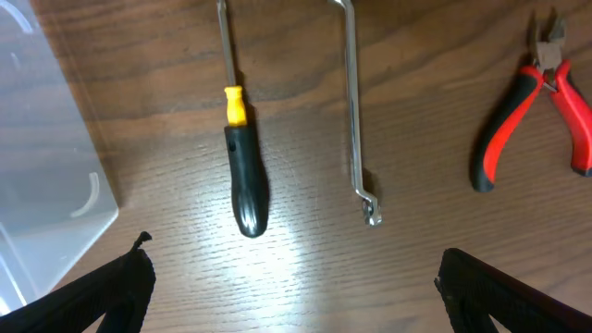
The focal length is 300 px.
Operator: If the gripper pulled the metal wrench at column 373, row 216 sideways toward itself, which way would the metal wrench at column 373, row 216 slide, right or left, from the camera's view?
Robot: Left
Operator: If a laser pointer's dot moved from the metal wrench at column 373, row 216 to the black-and-yellow screwdriver at column 247, row 170 on a screen displaying this picture, would it travel right or left?
Robot: Left
